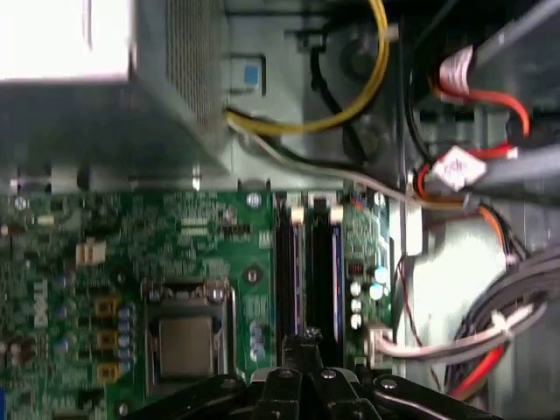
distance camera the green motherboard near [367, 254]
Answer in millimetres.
200 mm.

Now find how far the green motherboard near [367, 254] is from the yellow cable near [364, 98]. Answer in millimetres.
89 mm.

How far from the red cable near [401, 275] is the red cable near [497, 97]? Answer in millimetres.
112 mm.

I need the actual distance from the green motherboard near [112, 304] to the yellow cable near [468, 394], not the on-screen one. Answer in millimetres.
183 mm.

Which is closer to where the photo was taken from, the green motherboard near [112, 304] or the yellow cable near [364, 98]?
The yellow cable.

